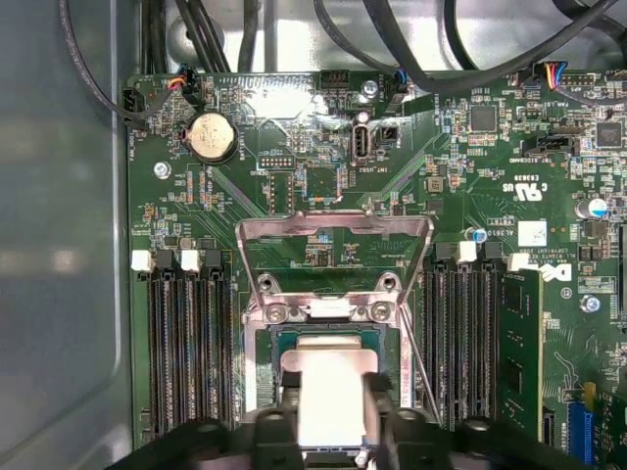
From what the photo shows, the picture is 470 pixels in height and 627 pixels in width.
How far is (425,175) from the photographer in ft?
0.583

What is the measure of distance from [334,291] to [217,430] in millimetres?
86

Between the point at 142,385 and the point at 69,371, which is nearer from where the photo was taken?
the point at 69,371

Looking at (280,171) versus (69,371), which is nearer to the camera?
(69,371)

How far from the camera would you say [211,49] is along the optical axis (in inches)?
7.38

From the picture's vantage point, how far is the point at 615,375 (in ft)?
0.586

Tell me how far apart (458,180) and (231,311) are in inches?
4.72

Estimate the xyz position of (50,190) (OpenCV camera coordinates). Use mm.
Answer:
(-87, -17, 128)

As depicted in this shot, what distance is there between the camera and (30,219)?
119 millimetres

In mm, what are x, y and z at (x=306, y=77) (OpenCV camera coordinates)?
(-3, -75, 177)

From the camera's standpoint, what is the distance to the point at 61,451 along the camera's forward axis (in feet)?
0.433

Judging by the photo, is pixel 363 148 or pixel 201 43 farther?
pixel 201 43

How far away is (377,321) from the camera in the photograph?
0.173 m

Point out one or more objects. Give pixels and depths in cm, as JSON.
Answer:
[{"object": "metal-framed socket", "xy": [262, 311], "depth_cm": 17.3}, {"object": "memory stick", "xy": [521, 344], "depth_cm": 15.5}, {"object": "cpu", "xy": [329, 364], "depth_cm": 17.0}]

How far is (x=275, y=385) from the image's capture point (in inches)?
6.93

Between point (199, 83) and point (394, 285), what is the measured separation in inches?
4.97

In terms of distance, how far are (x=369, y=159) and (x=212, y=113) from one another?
0.241 ft

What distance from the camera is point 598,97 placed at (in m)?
0.177
